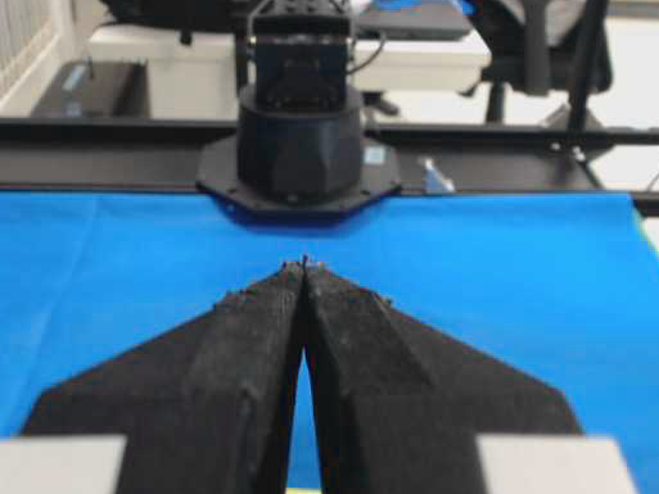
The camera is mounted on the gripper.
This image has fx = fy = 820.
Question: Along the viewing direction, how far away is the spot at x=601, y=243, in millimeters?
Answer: About 756 millimeters

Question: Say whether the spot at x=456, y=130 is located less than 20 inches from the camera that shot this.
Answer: No

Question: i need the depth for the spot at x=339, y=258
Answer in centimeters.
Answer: About 72.2 centimeters

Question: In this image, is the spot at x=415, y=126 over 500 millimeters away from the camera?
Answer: Yes

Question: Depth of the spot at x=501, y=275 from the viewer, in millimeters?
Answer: About 706 millimeters

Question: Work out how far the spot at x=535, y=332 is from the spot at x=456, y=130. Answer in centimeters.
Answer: About 37.5 centimeters

